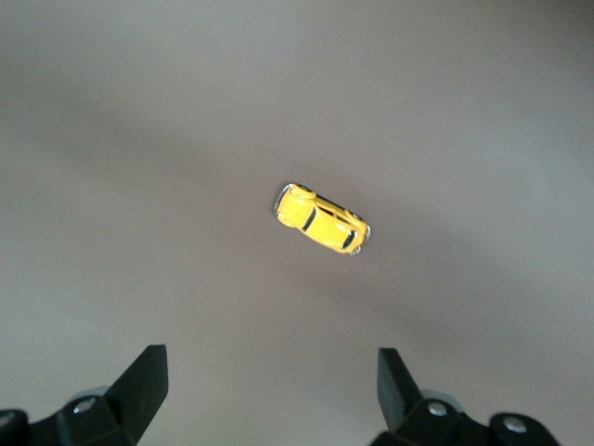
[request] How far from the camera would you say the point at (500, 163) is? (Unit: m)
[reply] 0.384 m.
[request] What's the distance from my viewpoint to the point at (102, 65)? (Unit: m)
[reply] 0.379 m.
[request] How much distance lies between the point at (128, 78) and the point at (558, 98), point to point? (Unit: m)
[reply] 0.446 m.
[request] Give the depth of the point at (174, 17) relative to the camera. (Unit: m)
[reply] 0.359 m.
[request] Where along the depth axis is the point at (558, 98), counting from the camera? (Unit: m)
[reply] 0.359 m.
